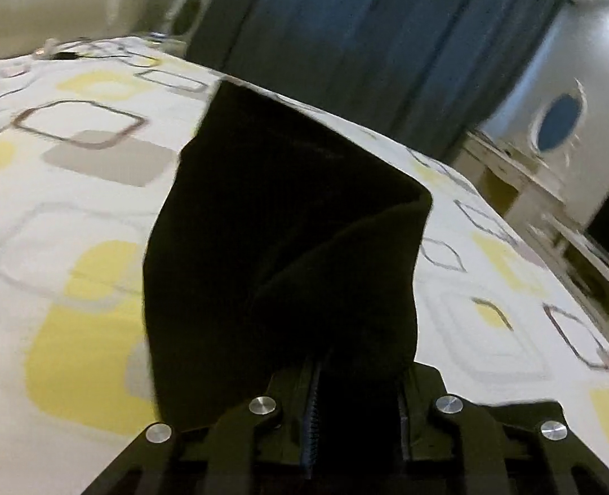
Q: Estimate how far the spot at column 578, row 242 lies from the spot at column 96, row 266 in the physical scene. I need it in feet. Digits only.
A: 7.5
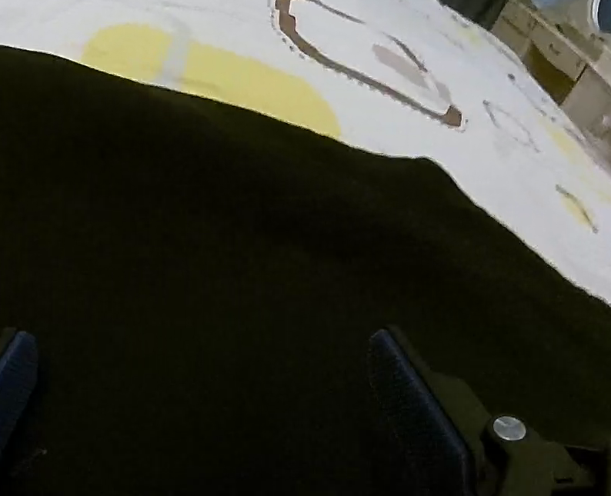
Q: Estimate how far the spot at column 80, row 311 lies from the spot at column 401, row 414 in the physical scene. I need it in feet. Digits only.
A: 0.3
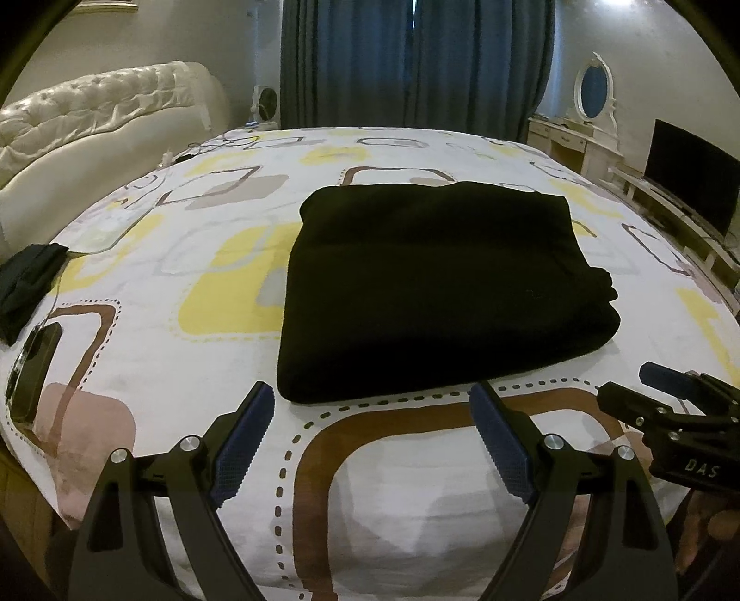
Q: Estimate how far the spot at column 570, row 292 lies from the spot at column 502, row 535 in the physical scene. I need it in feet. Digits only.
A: 0.6
